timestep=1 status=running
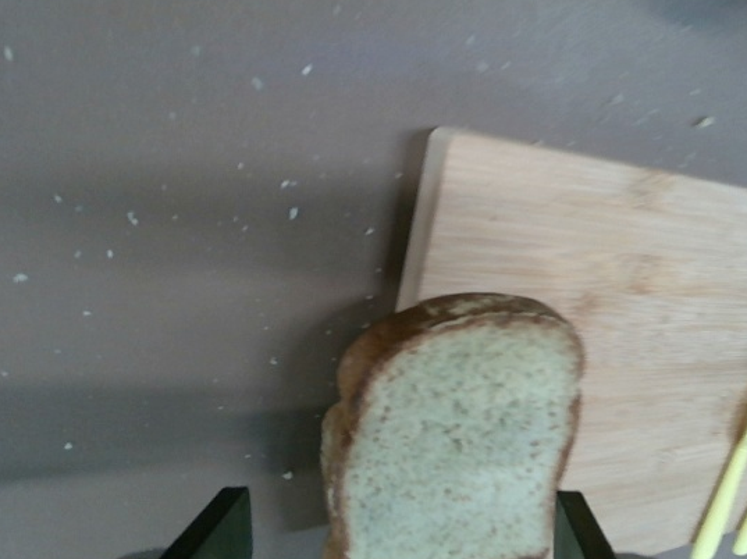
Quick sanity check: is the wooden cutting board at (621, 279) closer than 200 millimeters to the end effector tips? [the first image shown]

yes

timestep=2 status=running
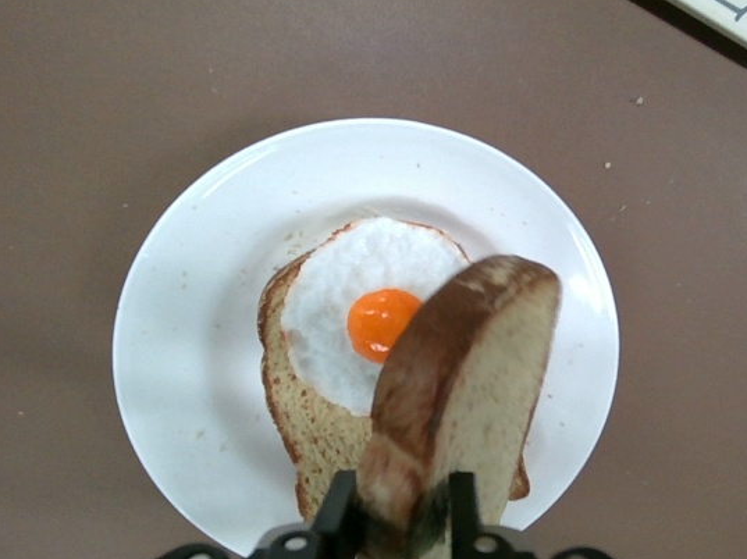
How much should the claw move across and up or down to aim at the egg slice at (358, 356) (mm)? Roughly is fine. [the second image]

26 left and 30 up

